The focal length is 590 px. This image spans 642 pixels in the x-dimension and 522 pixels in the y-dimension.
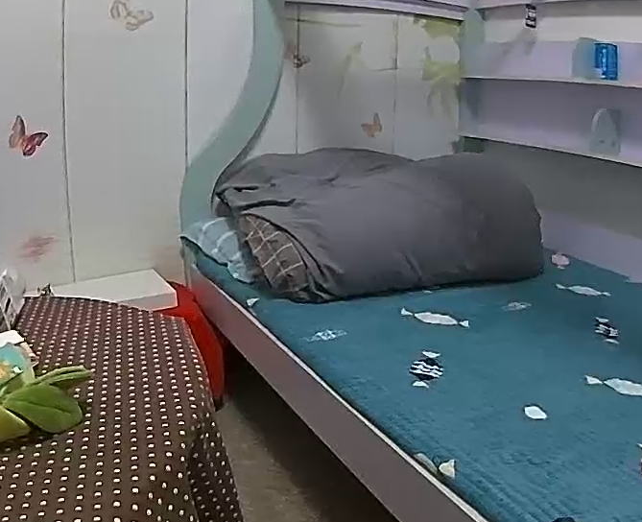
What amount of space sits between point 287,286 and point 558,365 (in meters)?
0.67

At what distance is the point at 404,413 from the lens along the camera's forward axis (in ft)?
3.15

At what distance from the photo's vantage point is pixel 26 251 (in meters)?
1.74

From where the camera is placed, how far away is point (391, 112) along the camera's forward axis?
87.88 inches

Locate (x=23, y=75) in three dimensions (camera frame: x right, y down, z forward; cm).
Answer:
(-90.1, -61.0, 161.5)

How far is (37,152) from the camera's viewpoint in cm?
169.2

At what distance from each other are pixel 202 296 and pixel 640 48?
5.343ft

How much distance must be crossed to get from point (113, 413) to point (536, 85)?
6.625ft

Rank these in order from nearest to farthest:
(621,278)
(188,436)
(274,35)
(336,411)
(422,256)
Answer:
(188,436) → (336,411) → (422,256) → (621,278) → (274,35)

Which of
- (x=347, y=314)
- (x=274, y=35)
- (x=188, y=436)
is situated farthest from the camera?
(x=274, y=35)

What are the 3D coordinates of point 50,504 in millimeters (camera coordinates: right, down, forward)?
(-165, 142, 309)

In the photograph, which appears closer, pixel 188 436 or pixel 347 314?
pixel 188 436

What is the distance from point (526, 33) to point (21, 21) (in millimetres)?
1746

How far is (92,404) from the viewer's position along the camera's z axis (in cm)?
43.3

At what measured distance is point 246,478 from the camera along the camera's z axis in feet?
4.76

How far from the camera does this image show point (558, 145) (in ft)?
6.41

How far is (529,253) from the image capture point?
1.71 m

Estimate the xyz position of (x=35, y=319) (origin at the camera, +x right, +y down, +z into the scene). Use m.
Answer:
(-0.327, 0.058, 0.623)

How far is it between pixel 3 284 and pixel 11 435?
10.85 inches

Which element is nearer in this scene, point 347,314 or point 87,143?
point 347,314

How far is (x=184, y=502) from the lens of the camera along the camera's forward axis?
1.209 ft

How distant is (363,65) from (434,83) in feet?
1.10

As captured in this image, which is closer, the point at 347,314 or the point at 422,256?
the point at 347,314
